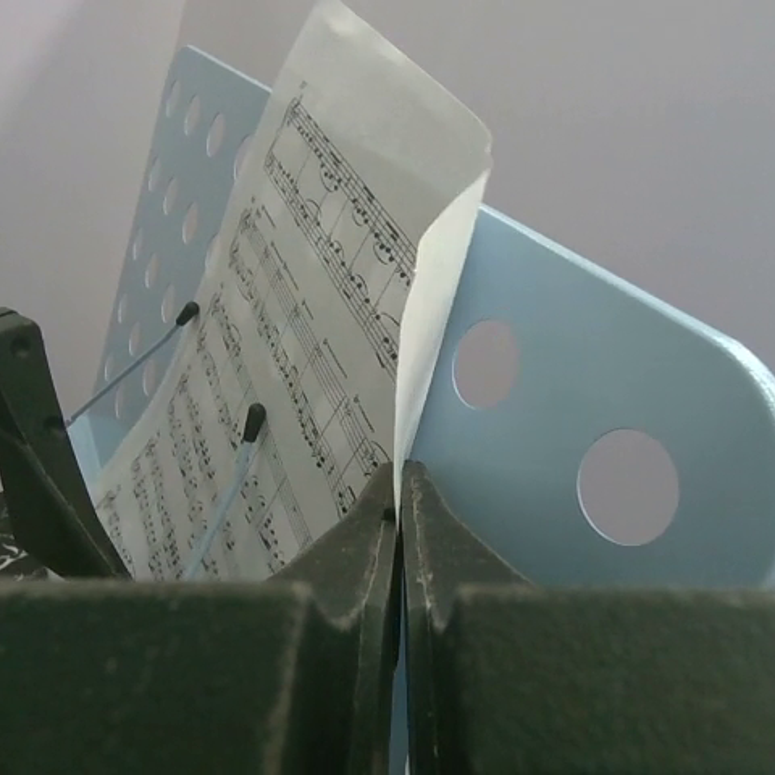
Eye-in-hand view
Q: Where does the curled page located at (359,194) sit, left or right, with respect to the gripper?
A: Left.
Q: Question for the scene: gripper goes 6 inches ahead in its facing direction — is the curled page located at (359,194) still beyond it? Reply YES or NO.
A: NO.
